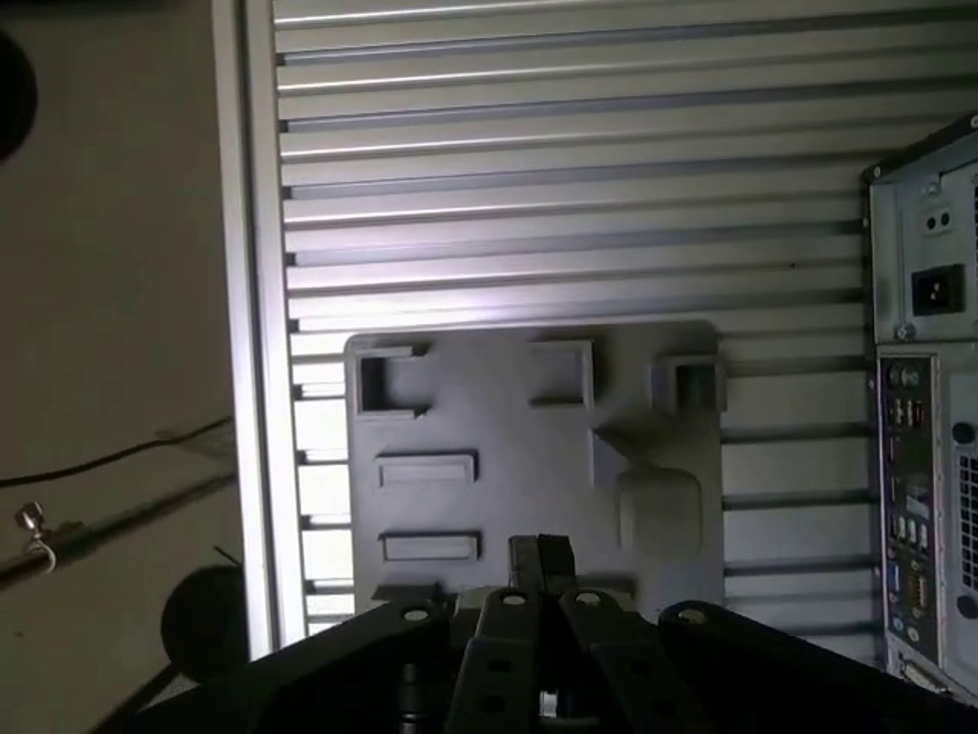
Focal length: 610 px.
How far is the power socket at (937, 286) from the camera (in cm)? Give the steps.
Actual span: about 2.5 cm
Edges: (935, 267), (940, 314)
Span in the image = sqrt((940 - 935)^2 + (314 - 267)^2) = 47 px
Distance = focal length * actual span / span in the image = 610 * 2.5 / 47 = 32.4 cm
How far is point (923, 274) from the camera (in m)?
0.32
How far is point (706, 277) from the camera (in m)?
0.35
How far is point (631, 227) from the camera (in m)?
0.35
